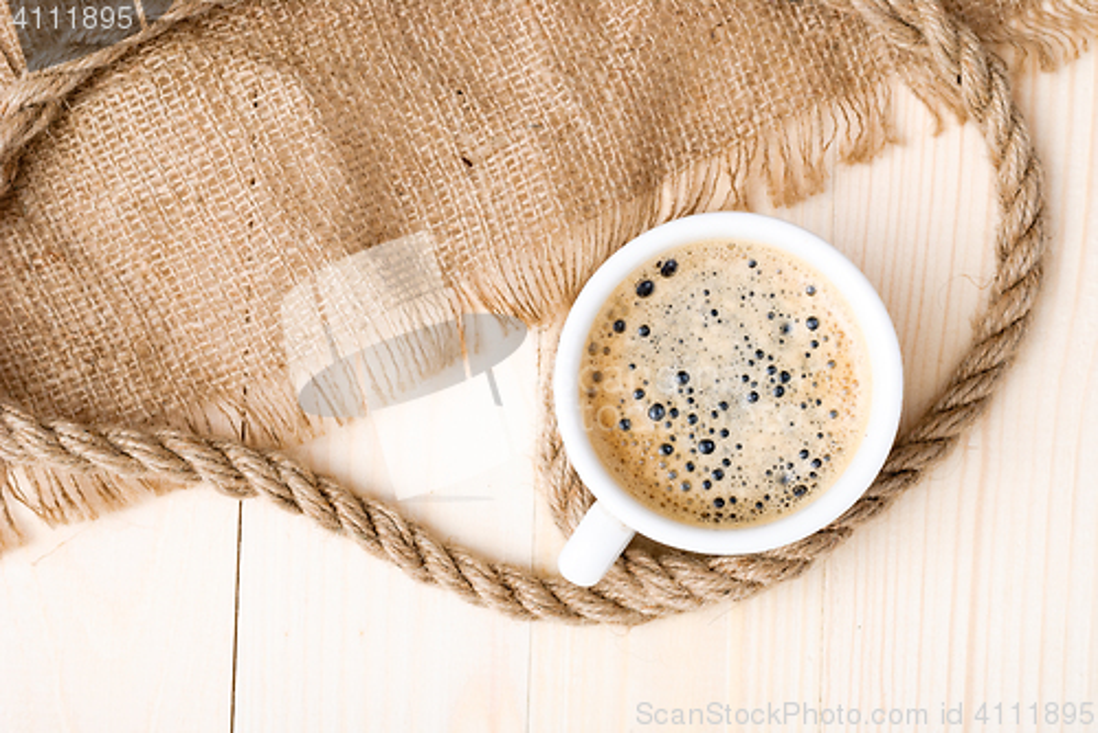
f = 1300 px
[INFO] estimated width of the white coffee cup at (655,525): 8.1 cm
[INFO] measured depth of the cup handle: 31.4 cm
[INFO] the cup of coffee at (721,389) real width: 8.4 cm
[INFO] width of the cup handle: 1.2 cm
[INFO] the white coffee cup at (655,525) distance from lens: 31.0 cm
